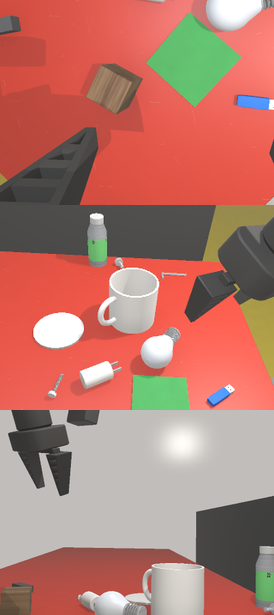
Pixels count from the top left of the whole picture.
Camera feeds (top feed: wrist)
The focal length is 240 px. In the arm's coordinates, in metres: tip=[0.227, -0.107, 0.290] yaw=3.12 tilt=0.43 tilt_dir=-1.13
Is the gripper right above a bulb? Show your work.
Bulb: pixel (242, 3)
Where the gripper would land: (203, 85)
Gap right in the picture ≈ 0.036 m
Gap up in the picture ≈ 0.092 m
Picture right, in the arm's axes = (cos(yaw), sin(yaw)) = (cos(3.12), sin(3.12)) = (-1.000, 0.022)
Picture up, in the arm's axes = (-sin(yaw), cos(yaw)) = (-0.022, -1.000)
Move = gap right * picture right + gap up * picture up = 0.036 * (-1.000, 0.022) + 0.092 * (-0.022, -1.000) = (-0.038, -0.091) m
Goal = tip + move = (0.227, -0.107) + (-0.038, -0.091) = (0.189, -0.198) m
Distance to move = sqrt((-0.038)^2 + (-0.091)^2) = 0.099 m
Lined up (within 0.02 m)? 0.099 >= 0.02, so no
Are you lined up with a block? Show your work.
Block: pixel (113, 87)
Where the gripper would land: (203, 85)
Gap right in the picture ≈ -0.103 m
Gap up in the picture ≈ -0.005 m
Picture right, in the arm's axes = (cos(yaw), sin(yaw)) = (cos(3.12), sin(3.12)) = (-1.000, 0.022)
Picture up, in the arm's axes = (-sin(yaw), cos(yaw)) = (-0.022, -1.000)
Move = gap right * picture right + gap up * picture up = -0.103 * (-1.000, 0.022) + (-0.005) * (-0.022, -1.000) = (0.103, 0.003) m
Goal = tip + move = (0.227, -0.107) + (0.103, 0.003) = (0.330, -0.104) m
Distance to move = sqrt(0.103^2 + 0.003^2) = 0.103 m
Lined up (within 0.02 m)? 0.103 >= 0.02, so no
